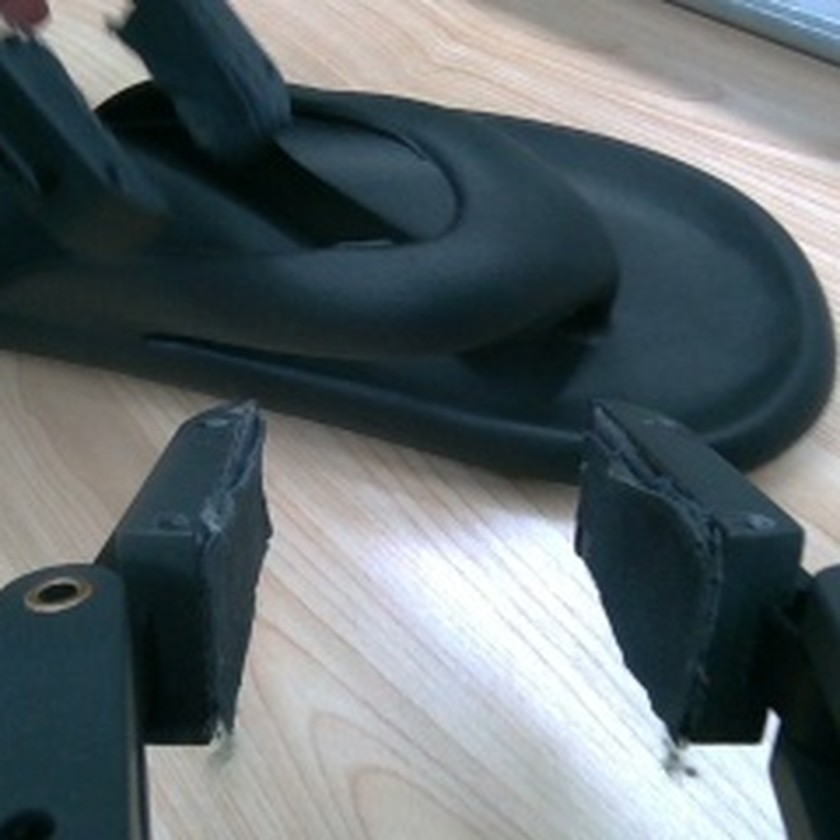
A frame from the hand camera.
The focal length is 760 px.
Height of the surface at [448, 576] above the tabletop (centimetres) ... 0
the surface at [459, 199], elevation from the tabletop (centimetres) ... 5
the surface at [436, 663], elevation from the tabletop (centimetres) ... 0
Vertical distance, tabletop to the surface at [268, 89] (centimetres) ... 7
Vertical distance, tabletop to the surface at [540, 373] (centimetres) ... 2
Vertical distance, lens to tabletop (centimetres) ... 17
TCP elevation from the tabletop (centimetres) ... 7
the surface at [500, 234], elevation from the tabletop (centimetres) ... 5
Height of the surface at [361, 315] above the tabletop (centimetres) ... 5
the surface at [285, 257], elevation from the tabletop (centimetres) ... 5
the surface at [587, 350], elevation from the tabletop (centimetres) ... 2
